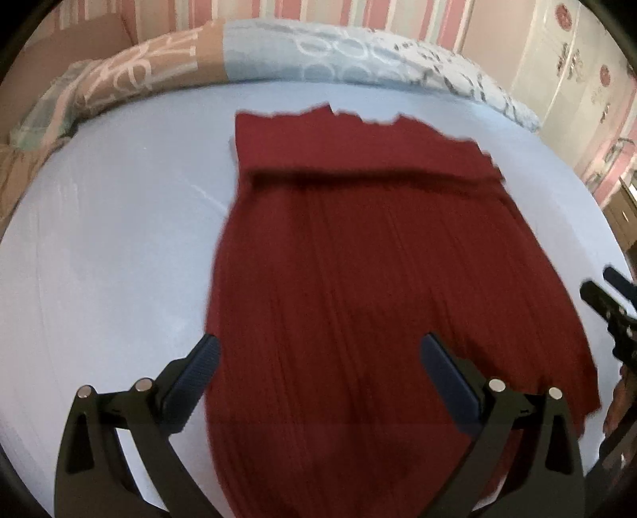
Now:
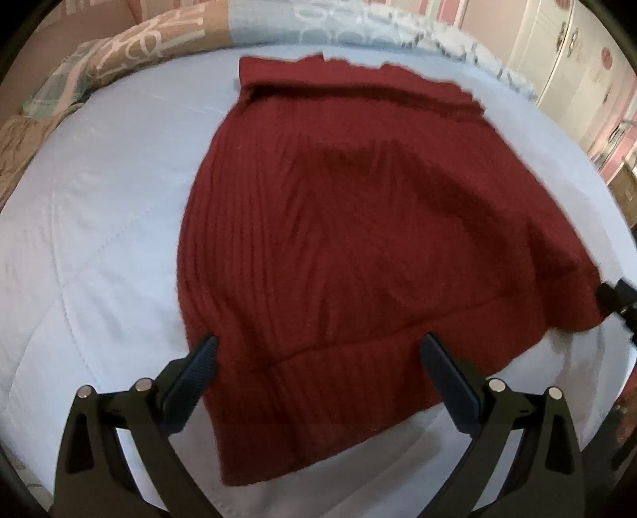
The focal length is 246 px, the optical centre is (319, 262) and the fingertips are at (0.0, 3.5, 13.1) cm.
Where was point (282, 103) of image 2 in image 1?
[290, 198]
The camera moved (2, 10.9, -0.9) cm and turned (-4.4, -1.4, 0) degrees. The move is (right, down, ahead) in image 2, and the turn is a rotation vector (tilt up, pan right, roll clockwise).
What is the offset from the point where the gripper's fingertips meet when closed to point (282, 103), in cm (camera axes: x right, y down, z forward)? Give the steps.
In image 1: (290, 198)
Lens distortion: too large to triangulate
Depth by eye ≈ 25.6 cm
Right of the camera ≈ -4.5 cm
Down from the camera ≈ -19.6 cm
From the fingertips = (right, down, depth) - fingertips = (-4.5, -19.6, 25.6) - (0.0, 3.5, 13.1) = (-4.5, -23.1, 12.5) cm
Between the fingers? no
